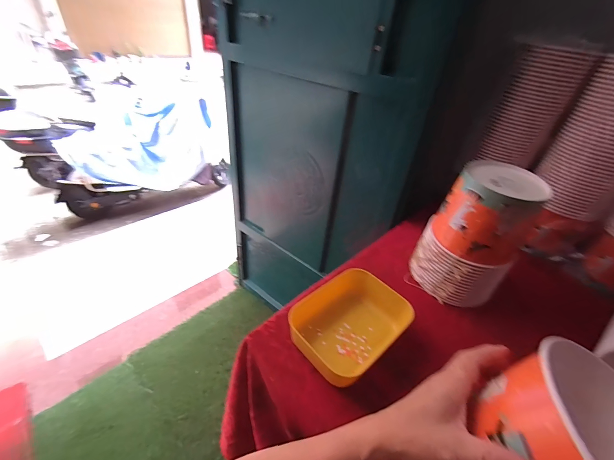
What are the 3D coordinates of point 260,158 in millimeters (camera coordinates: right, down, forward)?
(-176, -268, 1056)

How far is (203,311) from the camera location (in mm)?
1429

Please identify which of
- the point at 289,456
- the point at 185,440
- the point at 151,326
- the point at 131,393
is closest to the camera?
the point at 289,456

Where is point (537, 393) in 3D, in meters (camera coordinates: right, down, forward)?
(0.178, 0.127, 0.219)

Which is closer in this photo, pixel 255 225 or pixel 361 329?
pixel 361 329

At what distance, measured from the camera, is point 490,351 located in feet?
0.934

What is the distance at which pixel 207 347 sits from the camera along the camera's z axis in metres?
1.259

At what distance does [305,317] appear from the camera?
1.587ft

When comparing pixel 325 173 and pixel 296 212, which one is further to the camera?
pixel 296 212

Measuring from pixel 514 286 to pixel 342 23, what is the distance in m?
0.714

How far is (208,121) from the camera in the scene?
2.595 m

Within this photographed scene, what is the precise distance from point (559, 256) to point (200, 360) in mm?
1292

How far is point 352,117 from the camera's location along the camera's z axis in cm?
74.1

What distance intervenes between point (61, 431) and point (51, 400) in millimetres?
171

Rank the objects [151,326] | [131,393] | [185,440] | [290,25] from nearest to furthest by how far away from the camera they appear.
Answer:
[290,25]
[185,440]
[131,393]
[151,326]

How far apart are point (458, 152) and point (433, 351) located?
0.530 m

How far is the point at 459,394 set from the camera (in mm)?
259

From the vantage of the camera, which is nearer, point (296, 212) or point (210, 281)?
point (296, 212)

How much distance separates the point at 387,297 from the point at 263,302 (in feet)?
3.506

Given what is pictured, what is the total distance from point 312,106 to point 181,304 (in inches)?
47.34

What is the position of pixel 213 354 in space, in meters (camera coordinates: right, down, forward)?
(-0.410, 0.543, 1.230)

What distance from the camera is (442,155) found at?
2.705 feet

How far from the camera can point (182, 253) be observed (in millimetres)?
2215
